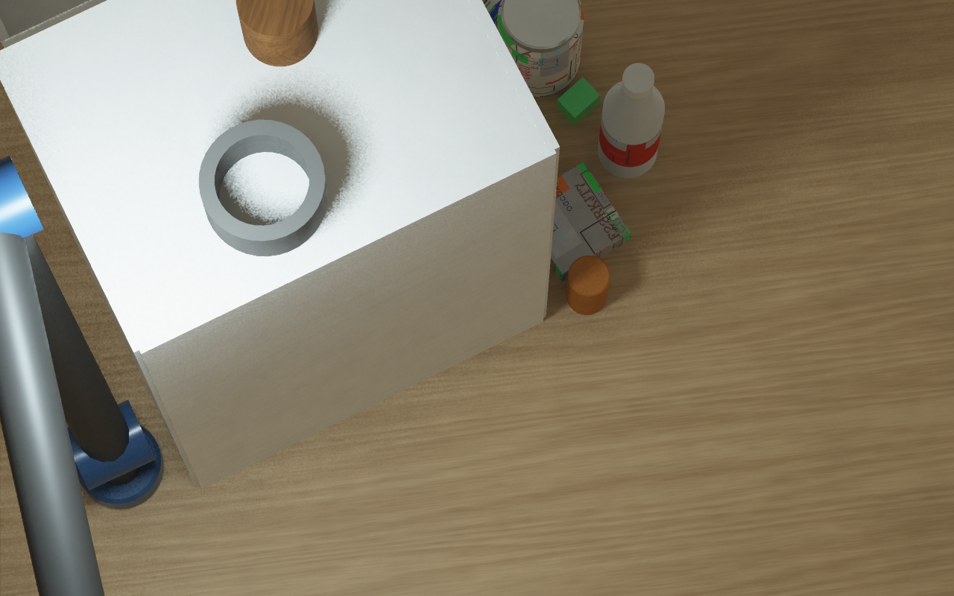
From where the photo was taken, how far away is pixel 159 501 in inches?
123.01

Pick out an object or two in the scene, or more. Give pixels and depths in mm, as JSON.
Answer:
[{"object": "bottle", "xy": [631, 124], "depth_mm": 3054}, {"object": "jar", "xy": [543, 41], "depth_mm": 3086}]

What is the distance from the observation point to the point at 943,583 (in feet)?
10.18

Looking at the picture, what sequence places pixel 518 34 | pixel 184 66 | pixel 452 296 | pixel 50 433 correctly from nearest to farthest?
pixel 50 433 < pixel 184 66 < pixel 452 296 < pixel 518 34

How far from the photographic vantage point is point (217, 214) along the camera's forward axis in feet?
8.36

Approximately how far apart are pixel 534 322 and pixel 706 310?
0.566 ft

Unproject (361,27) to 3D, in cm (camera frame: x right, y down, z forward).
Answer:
(-9.5, -22.4, 263.7)

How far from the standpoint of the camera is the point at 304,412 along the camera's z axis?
119.48 inches

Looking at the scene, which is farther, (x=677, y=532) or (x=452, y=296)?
(x=677, y=532)

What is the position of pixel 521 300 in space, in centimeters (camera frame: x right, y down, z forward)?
(4.2, 0.2, 303.8)

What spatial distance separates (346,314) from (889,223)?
682mm

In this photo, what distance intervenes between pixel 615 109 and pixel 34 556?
852 millimetres

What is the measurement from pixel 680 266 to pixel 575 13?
0.28m

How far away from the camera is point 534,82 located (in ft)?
10.42

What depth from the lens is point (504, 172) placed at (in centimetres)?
260.6

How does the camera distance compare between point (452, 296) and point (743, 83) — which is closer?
point (452, 296)

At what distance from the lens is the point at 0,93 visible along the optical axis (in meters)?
3.23

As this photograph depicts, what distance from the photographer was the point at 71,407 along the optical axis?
2.85m
